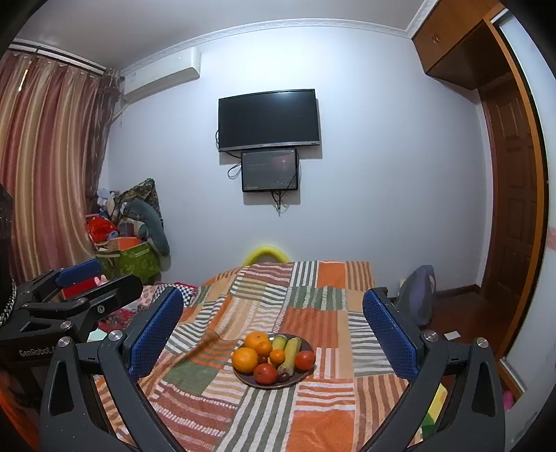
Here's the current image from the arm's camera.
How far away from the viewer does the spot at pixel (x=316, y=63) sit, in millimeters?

1291 mm.

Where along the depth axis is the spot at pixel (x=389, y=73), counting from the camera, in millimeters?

1204 mm.

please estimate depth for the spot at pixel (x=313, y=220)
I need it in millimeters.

1525 mm.

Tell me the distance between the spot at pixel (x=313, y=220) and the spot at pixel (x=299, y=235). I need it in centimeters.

14.7 cm.

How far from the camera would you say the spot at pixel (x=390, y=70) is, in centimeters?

119.5 cm.

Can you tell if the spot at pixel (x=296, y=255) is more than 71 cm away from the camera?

Yes.

